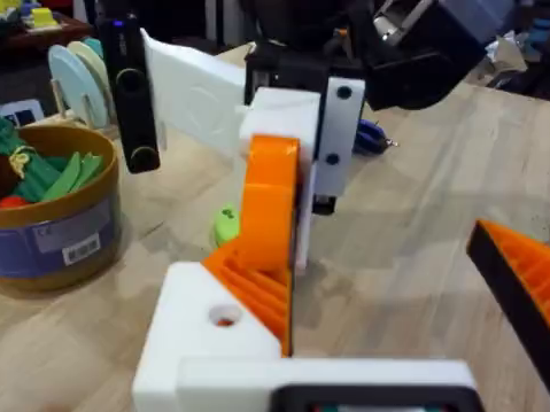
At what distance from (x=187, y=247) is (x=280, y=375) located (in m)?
0.312

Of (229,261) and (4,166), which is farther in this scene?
(4,166)

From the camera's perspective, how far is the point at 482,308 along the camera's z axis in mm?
376

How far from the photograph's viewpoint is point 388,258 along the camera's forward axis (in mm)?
422

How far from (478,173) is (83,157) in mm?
490

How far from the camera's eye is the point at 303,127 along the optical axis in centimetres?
17.3

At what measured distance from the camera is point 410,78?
11.43 inches

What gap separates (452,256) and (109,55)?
1.194 feet

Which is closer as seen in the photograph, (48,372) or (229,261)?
(229,261)

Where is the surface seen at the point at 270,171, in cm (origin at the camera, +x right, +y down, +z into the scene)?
(-0.2, -1.2, 15.2)

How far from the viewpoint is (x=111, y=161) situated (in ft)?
1.174

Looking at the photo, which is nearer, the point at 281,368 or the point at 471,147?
the point at 281,368

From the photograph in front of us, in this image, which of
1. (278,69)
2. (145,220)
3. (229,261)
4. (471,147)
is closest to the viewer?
(229,261)

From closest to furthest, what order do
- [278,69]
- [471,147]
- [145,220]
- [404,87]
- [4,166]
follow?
[278,69] → [404,87] → [4,166] → [145,220] → [471,147]

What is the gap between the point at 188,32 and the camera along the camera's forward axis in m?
2.635

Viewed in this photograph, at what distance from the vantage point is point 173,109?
0.940 feet

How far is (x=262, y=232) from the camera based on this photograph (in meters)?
0.146

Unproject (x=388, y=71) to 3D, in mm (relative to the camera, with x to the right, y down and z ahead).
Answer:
(78, -92, 287)

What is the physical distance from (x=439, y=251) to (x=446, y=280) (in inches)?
1.61

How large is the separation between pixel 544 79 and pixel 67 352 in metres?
1.833

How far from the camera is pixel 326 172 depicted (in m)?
0.234

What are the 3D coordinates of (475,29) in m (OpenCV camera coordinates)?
(0.130, -0.114, 0.271)

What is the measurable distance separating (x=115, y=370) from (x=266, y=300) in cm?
22.3
